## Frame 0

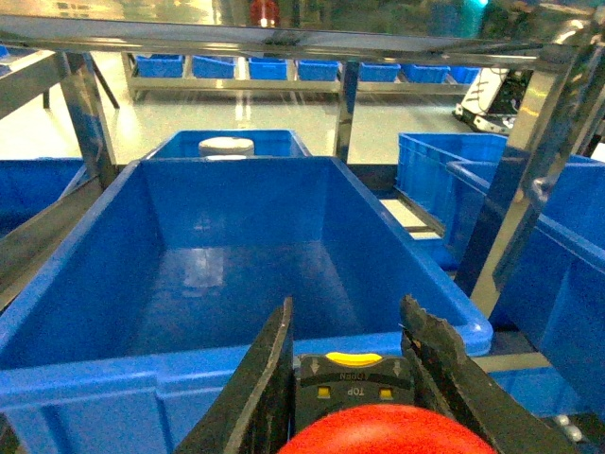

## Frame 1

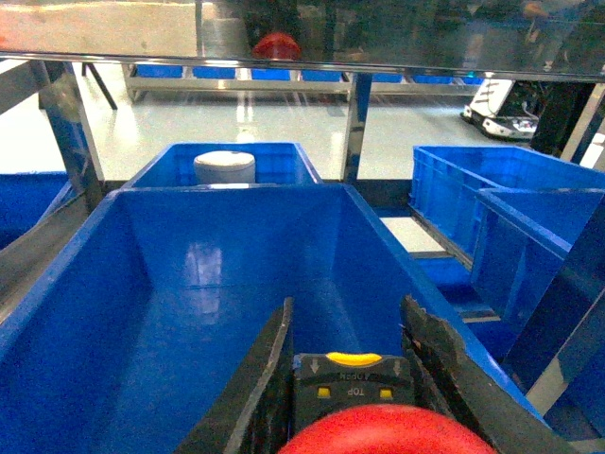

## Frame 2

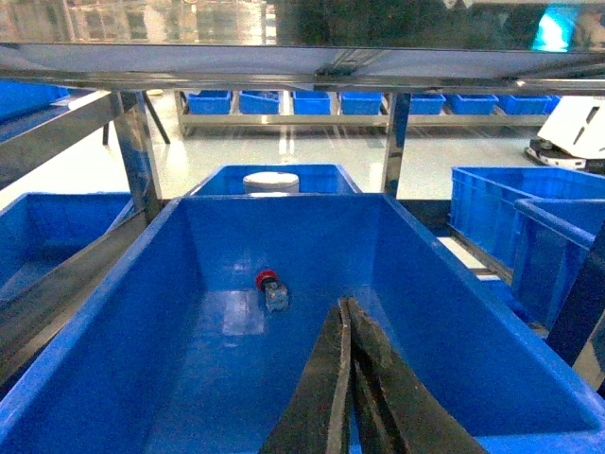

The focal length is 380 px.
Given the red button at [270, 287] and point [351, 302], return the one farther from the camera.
the red button at [270, 287]
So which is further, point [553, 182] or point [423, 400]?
point [553, 182]
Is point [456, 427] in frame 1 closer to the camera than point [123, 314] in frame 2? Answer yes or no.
yes
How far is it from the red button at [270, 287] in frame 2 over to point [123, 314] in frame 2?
about 28.5 centimetres
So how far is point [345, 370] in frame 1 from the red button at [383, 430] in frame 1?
about 2.7 centimetres
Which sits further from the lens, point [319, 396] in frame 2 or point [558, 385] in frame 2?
point [558, 385] in frame 2
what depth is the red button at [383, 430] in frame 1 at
about 6.1 centimetres
